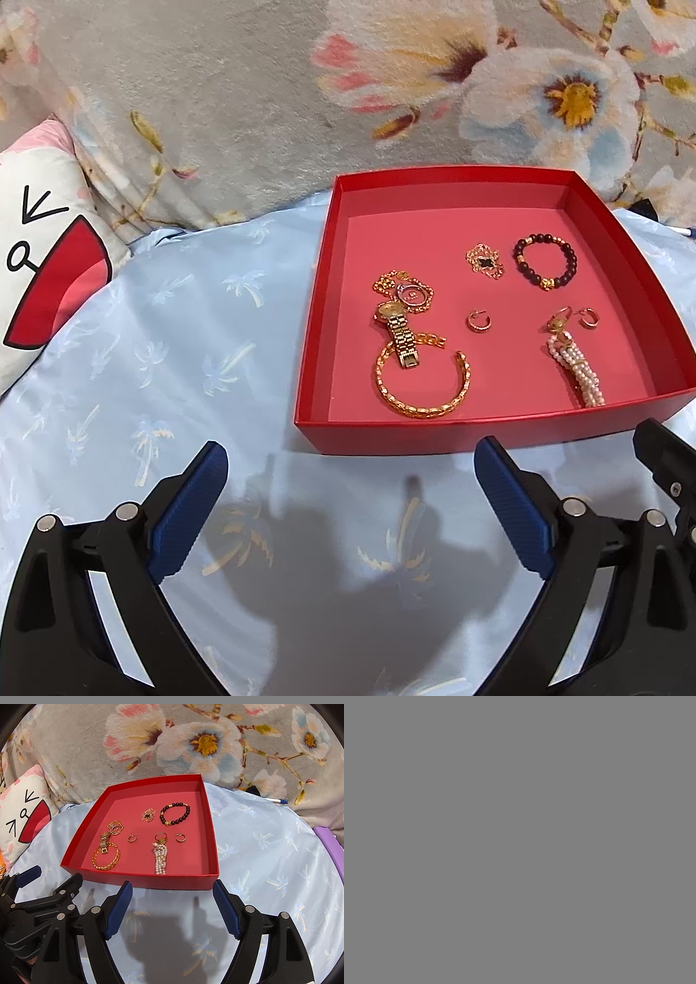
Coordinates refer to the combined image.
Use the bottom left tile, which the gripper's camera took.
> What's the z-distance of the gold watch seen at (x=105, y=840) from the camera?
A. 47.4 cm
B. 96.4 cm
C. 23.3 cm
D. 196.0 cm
C.
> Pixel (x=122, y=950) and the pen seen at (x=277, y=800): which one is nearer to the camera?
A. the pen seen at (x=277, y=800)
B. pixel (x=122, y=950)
B.
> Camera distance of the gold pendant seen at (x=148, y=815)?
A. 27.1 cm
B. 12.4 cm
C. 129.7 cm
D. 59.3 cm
A.
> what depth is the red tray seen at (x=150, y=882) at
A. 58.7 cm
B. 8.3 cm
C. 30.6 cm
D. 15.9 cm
D.
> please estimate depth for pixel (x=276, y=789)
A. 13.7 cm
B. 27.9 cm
B.
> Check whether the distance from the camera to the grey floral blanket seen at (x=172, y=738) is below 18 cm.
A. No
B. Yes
A.
